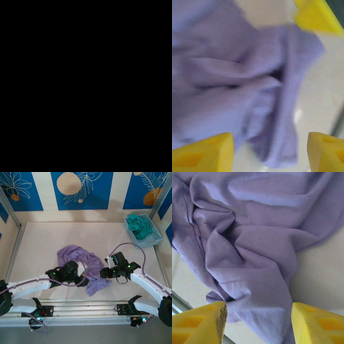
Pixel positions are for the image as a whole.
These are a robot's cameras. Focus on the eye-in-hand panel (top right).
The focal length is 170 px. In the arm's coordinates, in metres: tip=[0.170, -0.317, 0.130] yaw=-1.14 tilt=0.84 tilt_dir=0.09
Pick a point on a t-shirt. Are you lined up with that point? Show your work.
T-shirt: at (216, 60)
Where the gripper would land if it went straight down: (240, 139)
Error right in the image ≈ -0.031 m
Error up in the image ≈ 0.066 m
Image right, in the arm's axes = (cos(yaw), sin(yaw)) = (cos(-1.14), sin(-1.14)) = (0.418, -0.909)
Image up, in the arm's axes = (-sin(yaw), cos(yaw)) = (0.909, 0.418)
Move = error right * image right + error up * image up = -0.031 * (0.418, -0.909) + 0.066 * (0.909, 0.418) = (0.047, 0.056) m
New position = tip + move = (0.170, -0.317) + (0.047, 0.056) = (0.217, -0.261) m
Distance to move = sqrt(0.047^2 + 0.056^2) = 0.073 m
Lined up (within 0.02 m)? 0.073 >= 0.02, so no
